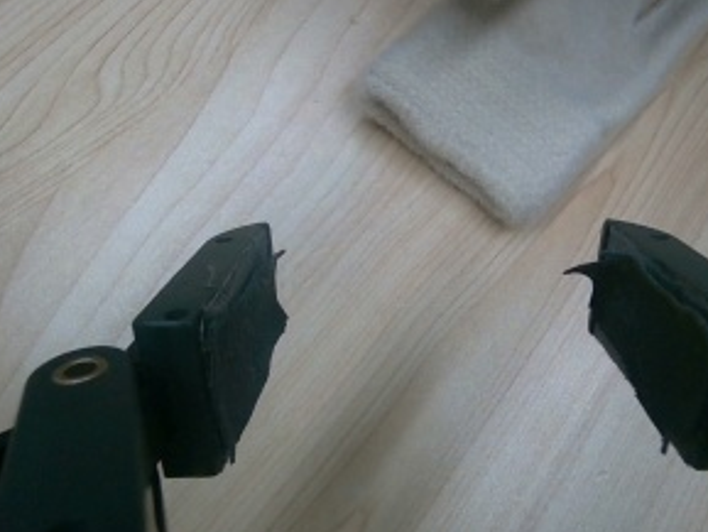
Q1. Which is farther away in this picture, the spot at pixel column 268, row 251 or the spot at pixel column 165, row 153? Reply in plain English.
A1. The spot at pixel column 165, row 153 is deeper.

Q2. Looking at this photo, what's the depth of the spot at pixel column 216, row 506? Reply in plain English.
A2. About 14.6 centimetres.

Q3. What's the depth of the spot at pixel column 307, row 459 in this frame? Reply in plain English.
A3. 15.1 centimetres from the camera.

Q4. Let me know the depth of the spot at pixel column 540, row 288. Reply in plain English.
A4. The spot at pixel column 540, row 288 sits about 17.2 centimetres away.

Q5. What depth does the camera see the spot at pixel column 677, row 256 at? Reply in plain English.
A5. I'd say 8.4 centimetres.

